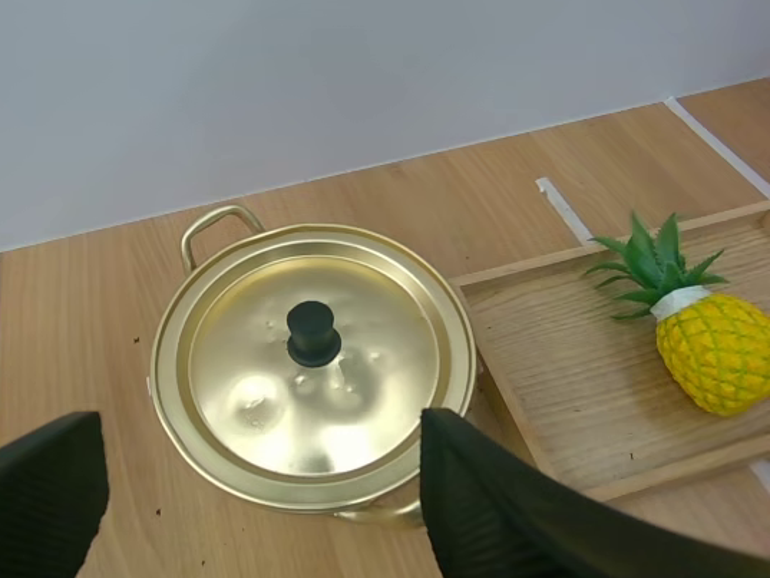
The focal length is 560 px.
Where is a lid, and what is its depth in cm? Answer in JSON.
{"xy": [354, 342], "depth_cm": 29.5}
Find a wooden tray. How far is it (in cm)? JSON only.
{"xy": [569, 385], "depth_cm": 34.9}
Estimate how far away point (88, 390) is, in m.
0.373
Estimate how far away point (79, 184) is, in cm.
42.1
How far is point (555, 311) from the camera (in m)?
0.380
